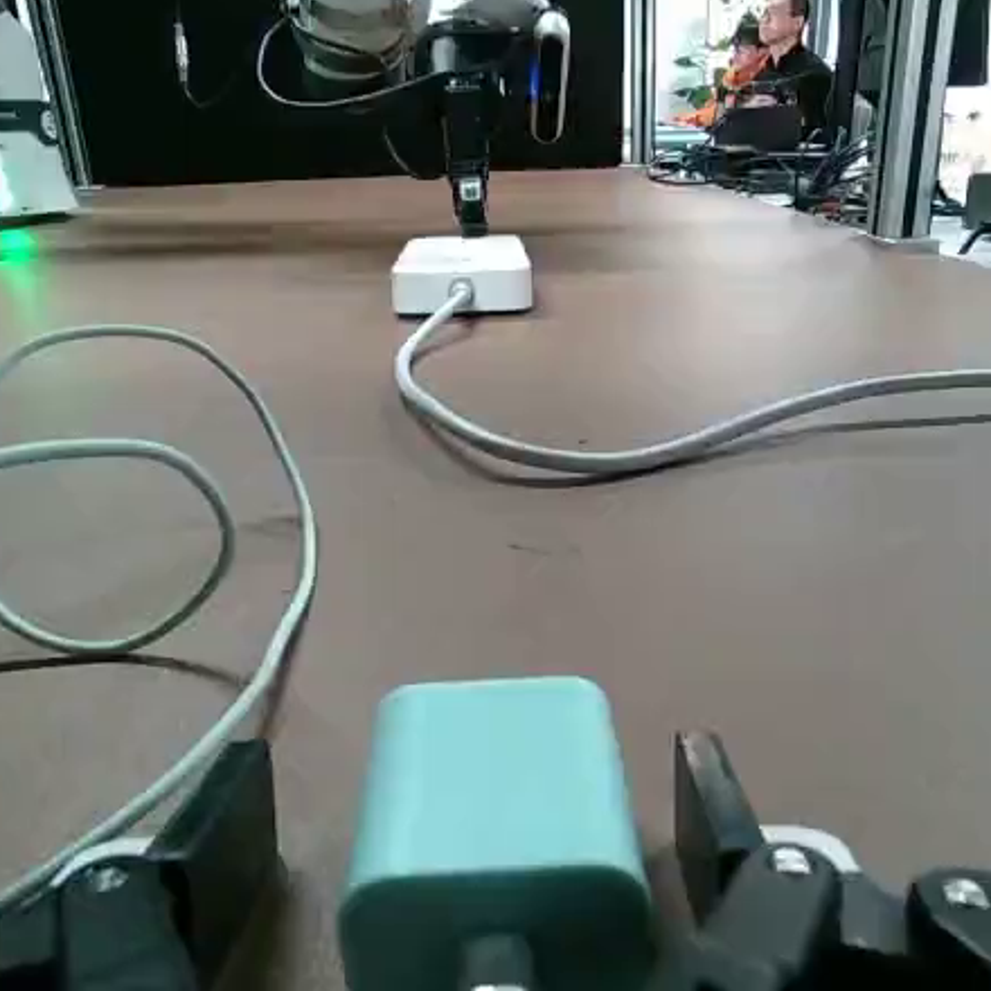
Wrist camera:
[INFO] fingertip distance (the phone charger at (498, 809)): 3.4cm
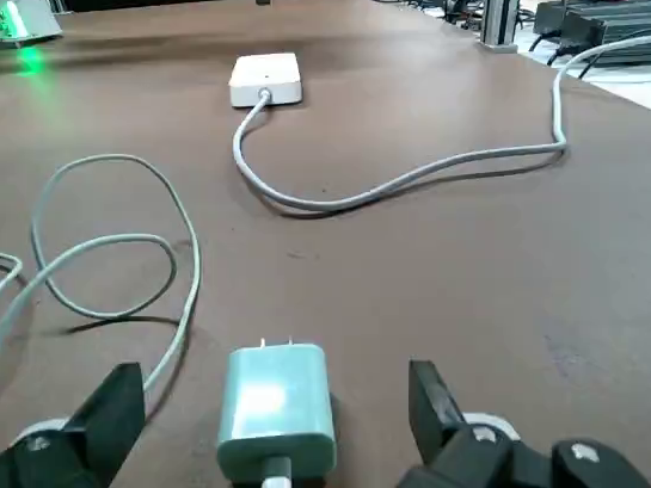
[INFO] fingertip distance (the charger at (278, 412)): 2.3cm
